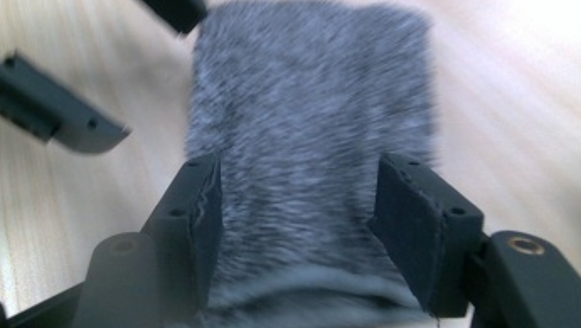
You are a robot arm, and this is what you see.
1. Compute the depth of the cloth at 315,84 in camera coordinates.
164 millimeters
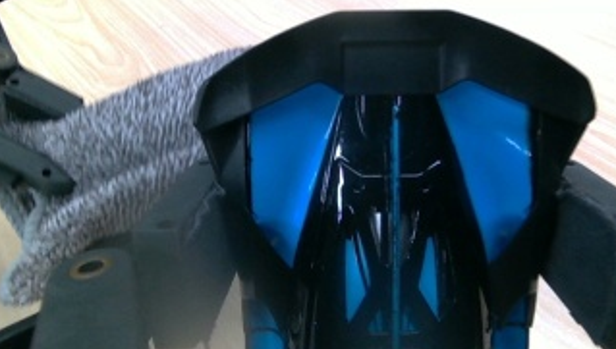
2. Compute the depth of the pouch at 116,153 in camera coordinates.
153 millimeters
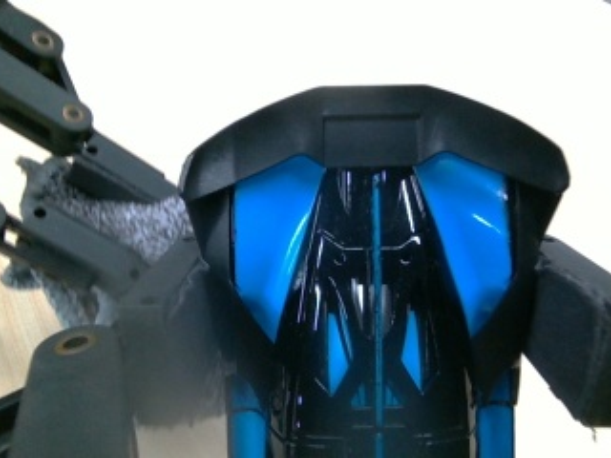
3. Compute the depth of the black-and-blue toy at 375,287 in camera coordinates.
75 millimeters
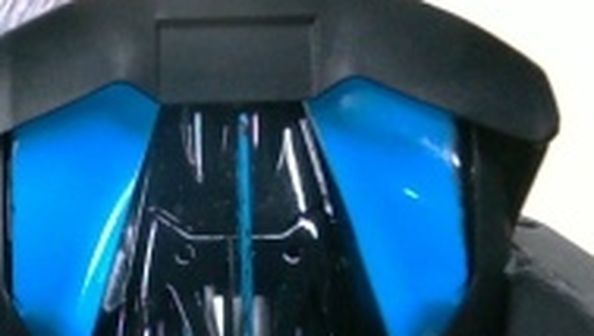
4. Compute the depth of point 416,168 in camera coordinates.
77 millimeters
